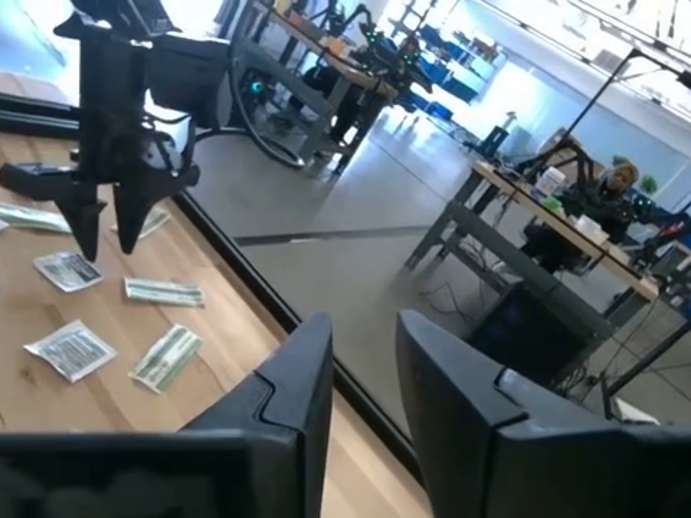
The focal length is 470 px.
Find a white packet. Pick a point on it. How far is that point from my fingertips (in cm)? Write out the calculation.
Where the fingertips would meet: pixel (376, 334), depth ~ 10.9 cm
White packet: pixel (71, 347), depth ~ 40.0 cm
Ahead = object depth - fingertip depth = 40.0 - 10.9 = 29.1 cm
Right of the fingertips ~ -23.3 cm
Down from the fingertips ~ 6.1 cm
Total distance = sqrt(ahead**2 + right**2 + down**2) = sqrt(29.1**2 + (-23.3)**2 + 6.1**2) = 37.8 cm
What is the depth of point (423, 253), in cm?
327.4
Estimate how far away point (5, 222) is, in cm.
47.1
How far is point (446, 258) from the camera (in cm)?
375.2
